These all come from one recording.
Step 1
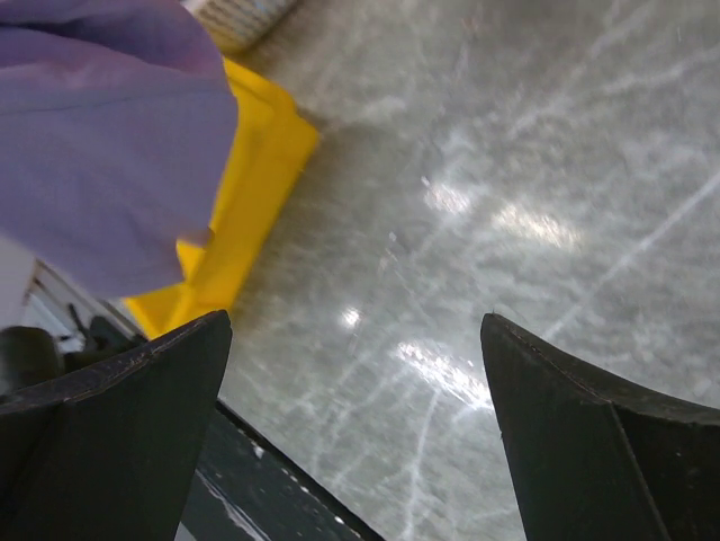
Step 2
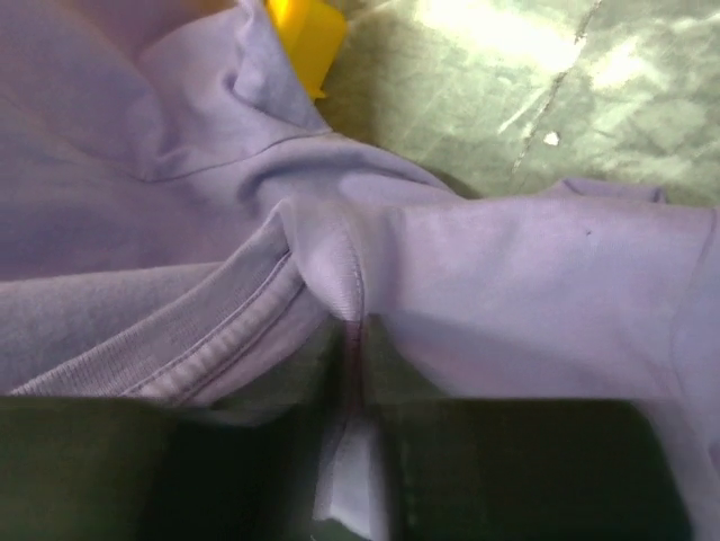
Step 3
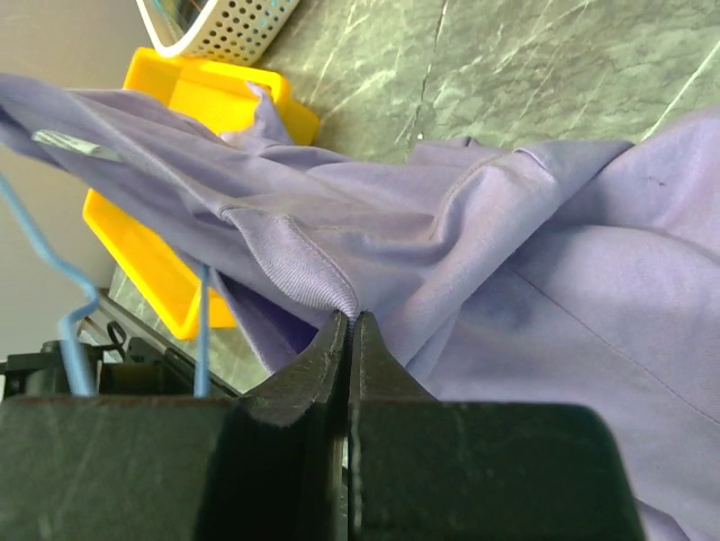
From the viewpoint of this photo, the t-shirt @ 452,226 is 22.1 cm away.
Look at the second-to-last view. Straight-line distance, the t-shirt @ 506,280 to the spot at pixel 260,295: 8.6 cm.
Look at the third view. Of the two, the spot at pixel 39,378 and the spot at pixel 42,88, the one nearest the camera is the spot at pixel 42,88.
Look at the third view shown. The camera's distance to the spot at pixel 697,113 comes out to 19.7 cm.
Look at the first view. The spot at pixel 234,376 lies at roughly 42.1 cm from the camera.
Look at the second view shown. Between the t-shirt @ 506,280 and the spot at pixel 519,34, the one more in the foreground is the t-shirt @ 506,280.
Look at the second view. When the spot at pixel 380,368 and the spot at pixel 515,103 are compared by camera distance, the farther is the spot at pixel 515,103.
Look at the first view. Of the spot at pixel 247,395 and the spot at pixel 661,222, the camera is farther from the spot at pixel 247,395.
